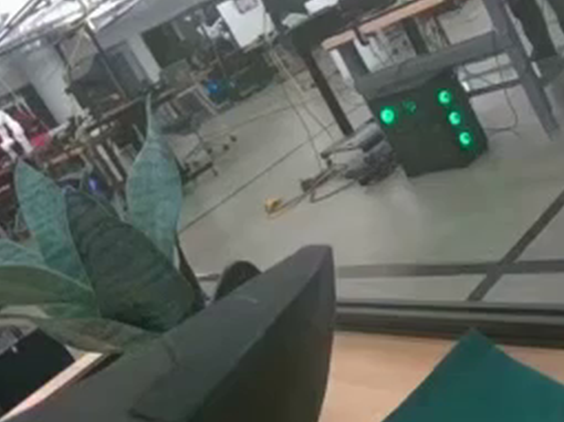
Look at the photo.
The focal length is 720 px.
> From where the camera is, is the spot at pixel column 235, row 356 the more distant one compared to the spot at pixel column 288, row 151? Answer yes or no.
No.
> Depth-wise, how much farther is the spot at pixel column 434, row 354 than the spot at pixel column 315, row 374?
15.7 in.
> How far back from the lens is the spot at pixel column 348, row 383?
20.7 in.
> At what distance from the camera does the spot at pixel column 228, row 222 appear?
129.0 in.
